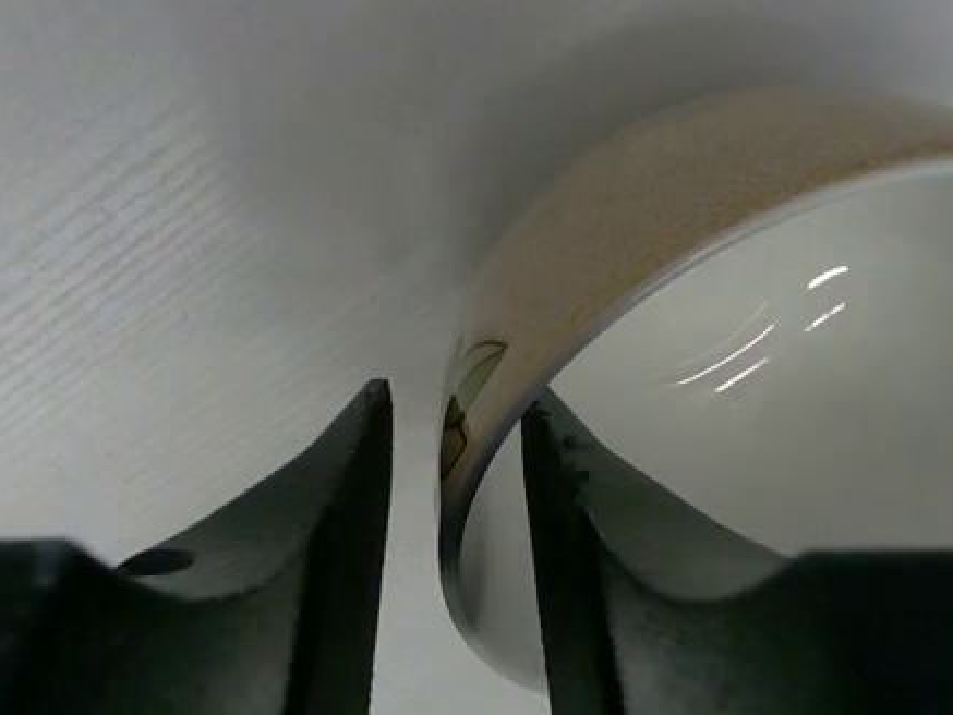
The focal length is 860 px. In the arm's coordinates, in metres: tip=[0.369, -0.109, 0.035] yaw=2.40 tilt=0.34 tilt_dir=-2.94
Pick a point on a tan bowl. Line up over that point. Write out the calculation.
Tan bowl: at (733, 186)
Spot straight below the gripper: (433, 292)
Offset right in the image ~ 0.030 m
Offset up in the image ~ 0.049 m
Image right, in the arm's axes = (cos(yaw), sin(yaw)) = (cos(2.40), sin(2.40)) = (-0.737, 0.675)
Image up, in the arm's axes = (-sin(yaw), cos(yaw)) = (-0.675, -0.737)
Move = offset right * image right + offset up * image up = 0.030 * (-0.737, 0.675) + 0.049 * (-0.675, -0.737) = (-0.055, -0.016) m
Goal = tip + move = (0.369, -0.109) + (-0.055, -0.016) = (0.314, -0.125) m
Length of the move = sqrt((-0.055)**2 + (-0.016)**2) = 0.057 m
Lined up to begin with (within 0.02 m)? 0.057 >= 0.02, so no
